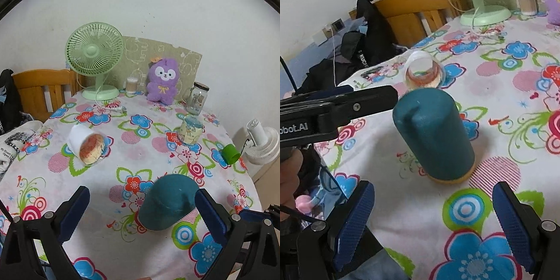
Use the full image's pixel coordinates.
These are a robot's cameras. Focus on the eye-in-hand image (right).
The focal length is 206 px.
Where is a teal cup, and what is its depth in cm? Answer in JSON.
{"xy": [434, 133], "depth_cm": 17.7}
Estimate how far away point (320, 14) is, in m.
1.143
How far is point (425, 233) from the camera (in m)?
0.208
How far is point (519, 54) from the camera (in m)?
0.383
